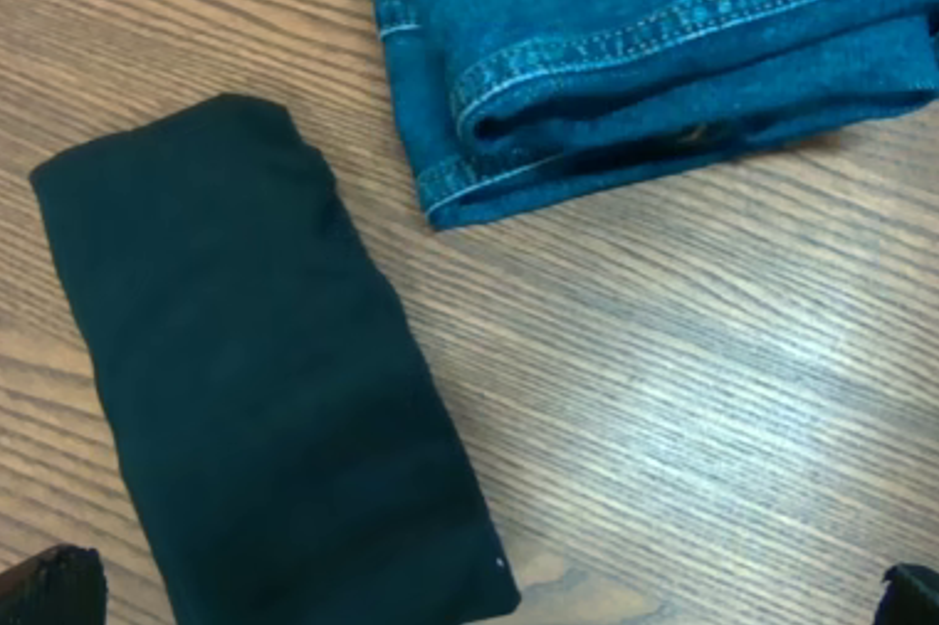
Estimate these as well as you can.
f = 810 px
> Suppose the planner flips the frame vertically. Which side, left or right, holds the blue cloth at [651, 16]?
Right
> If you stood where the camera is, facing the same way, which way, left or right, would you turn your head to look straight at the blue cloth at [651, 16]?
Right
